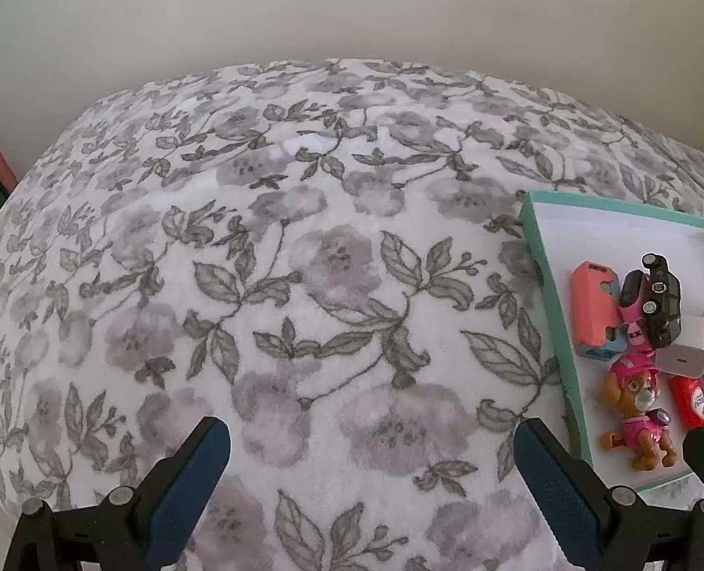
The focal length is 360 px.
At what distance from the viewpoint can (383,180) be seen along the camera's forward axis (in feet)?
1.006

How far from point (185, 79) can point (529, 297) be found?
647mm

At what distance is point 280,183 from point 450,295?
0.184m

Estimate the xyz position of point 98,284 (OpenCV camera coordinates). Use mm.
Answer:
(-239, -8, 275)

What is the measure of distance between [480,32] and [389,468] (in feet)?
1.841

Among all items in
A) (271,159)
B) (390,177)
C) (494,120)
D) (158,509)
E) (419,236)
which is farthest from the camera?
(494,120)

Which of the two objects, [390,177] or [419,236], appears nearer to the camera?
[419,236]

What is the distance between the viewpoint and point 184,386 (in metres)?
0.217

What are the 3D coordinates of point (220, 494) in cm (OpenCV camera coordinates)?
(-8.1, 12.4, 17.8)

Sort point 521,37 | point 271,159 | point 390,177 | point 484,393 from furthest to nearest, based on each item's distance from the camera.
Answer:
point 521,37 → point 271,159 → point 390,177 → point 484,393

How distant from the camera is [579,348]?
20.1 cm

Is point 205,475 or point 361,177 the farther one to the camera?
point 361,177

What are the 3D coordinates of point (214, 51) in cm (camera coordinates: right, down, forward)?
(-25.1, -43.1, 51.0)

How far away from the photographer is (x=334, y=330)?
23.3cm

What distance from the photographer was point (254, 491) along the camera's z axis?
179 mm

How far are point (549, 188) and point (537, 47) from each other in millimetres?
311

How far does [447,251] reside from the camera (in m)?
0.261

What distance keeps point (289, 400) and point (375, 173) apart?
0.691 ft

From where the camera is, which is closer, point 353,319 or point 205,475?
point 205,475

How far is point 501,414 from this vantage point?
193mm

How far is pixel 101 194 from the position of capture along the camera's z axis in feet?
1.166

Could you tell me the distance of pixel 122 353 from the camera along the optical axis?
0.234 meters

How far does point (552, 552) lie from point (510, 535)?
3.3cm
